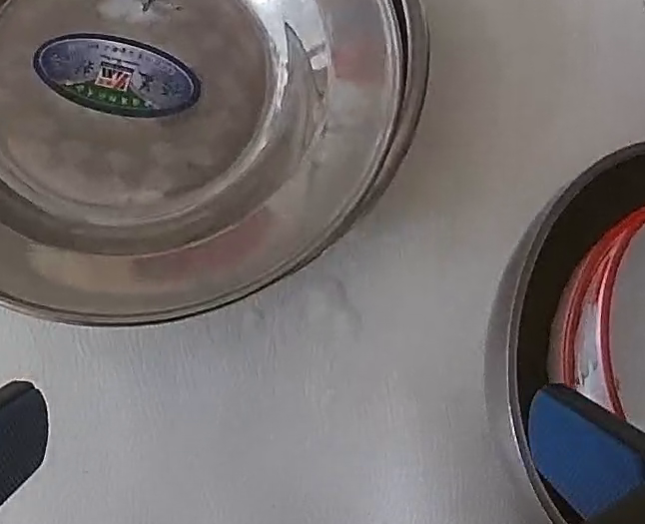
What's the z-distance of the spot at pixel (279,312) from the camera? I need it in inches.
I'd say 8.5 in.
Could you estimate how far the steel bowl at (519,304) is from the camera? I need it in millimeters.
It's roughly 177 mm from the lens.
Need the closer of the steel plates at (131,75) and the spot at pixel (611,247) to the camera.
The spot at pixel (611,247) is closer to the camera.
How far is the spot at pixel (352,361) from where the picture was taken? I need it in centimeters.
Estimated at 21.8 cm.
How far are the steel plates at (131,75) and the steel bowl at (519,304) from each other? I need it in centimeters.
Looks like 13.1 cm.
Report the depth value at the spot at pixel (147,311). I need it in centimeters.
17.5 cm, roughly.
